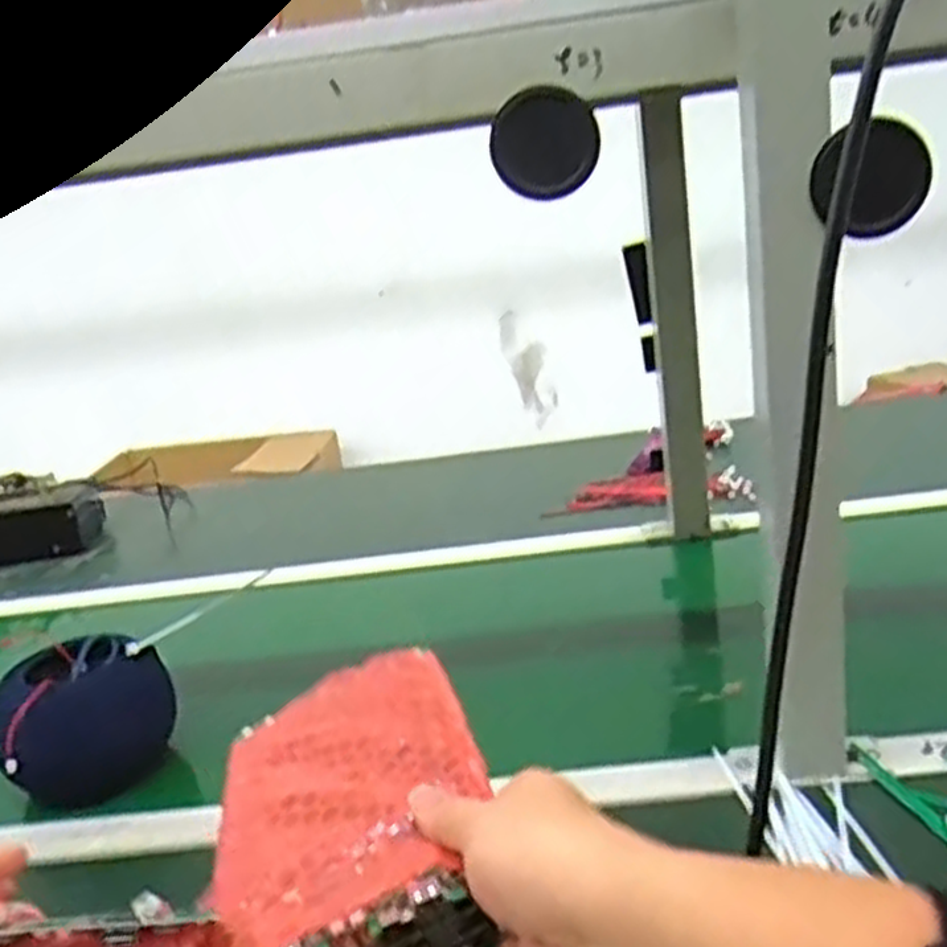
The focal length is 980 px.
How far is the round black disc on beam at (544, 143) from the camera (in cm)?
57.4
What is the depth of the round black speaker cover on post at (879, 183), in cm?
56.1
